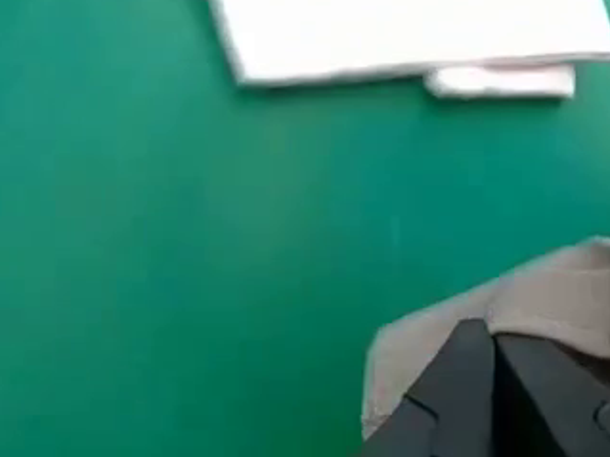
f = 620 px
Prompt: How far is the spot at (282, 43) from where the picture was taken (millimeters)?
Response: Depth: 221 mm.

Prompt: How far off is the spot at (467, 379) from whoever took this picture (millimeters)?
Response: The spot at (467, 379) sits about 77 mm away.

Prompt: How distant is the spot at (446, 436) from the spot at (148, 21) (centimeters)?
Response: About 18.6 cm, straight-line.

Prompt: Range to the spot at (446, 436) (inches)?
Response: Around 2.5 in.

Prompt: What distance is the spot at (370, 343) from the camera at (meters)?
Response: Roughly 0.202 m.

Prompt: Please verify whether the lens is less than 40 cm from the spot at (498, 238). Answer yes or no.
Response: yes

